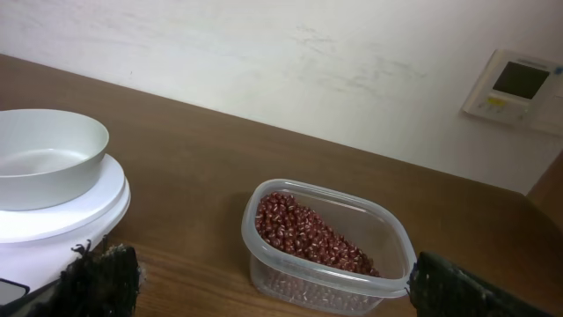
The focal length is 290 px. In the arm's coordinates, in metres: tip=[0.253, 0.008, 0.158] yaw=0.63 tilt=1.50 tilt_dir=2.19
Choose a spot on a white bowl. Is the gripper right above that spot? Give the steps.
White bowl: pixel (54, 140)
Spot straight below the gripper: below the picture
Error right in the picture ≈ -0.227 m
Error up in the picture ≈ 0.209 m
Picture right, in the arm's axes = (cos(yaw), sin(yaw)) = (cos(0.63), sin(0.63)) = (0.808, 0.589)
Picture up, in the arm's axes = (-sin(yaw), cos(yaw)) = (-0.589, 0.808)
Move = error right × picture right + error up × picture up = -0.227 × (0.808, 0.589) + 0.209 × (-0.589, 0.808) = (-0.307, 0.035) m
Target = tip + move = (0.253, 0.008) + (-0.307, 0.035) = (-0.054, 0.043) m
Distance to move = √((-0.307)² + 0.035²) = 0.309 m
Lined up (within 0.02 m)? 0.309 ≥ 0.02, so no
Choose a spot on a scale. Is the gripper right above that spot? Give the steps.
Scale: pixel (41, 232)
Spot straight below the gripper: below the picture
Error right in the picture ≈ -0.172 m
Error up in the picture ≈ 0.107 m
Picture right, in the arm's axes = (cos(yaw), sin(yaw)) = (cos(0.63), sin(0.63)) = (0.808, 0.589)
Picture up, in the arm's axes = (-sin(yaw), cos(yaw)) = (-0.589, 0.808)
Move = error right × picture right + error up × picture up = -0.172 × (0.808, 0.589) + 0.107 × (-0.589, 0.808) = (-0.202, -0.015) m
Target = tip + move = (0.253, 0.008) + (-0.202, -0.015) = (0.051, -0.007) m
Distance to move = √((-0.202)² + (-0.015)²) = 0.203 m
Lined up (within 0.02 m)? 0.203 ≥ 0.02, so no
